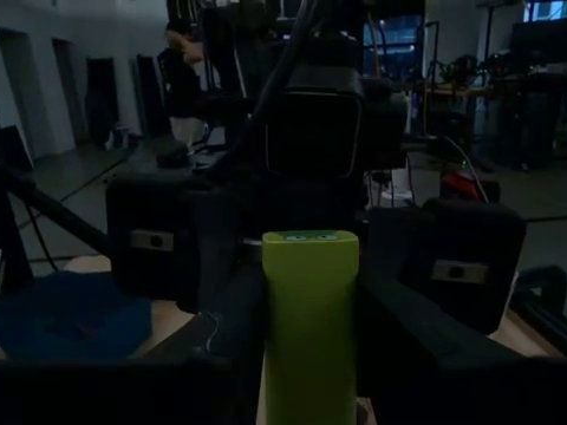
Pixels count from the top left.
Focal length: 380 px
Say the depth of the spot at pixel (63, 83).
Its depth is about 545.7 centimetres.

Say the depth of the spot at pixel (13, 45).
Its depth is about 494.7 centimetres.

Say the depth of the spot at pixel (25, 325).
Its depth is about 45.8 centimetres.

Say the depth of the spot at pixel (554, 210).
Its depth is about 307.5 centimetres.

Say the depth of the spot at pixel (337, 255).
Its depth is about 9.3 centimetres.

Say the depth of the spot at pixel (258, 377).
Its depth is about 8.1 centimetres.

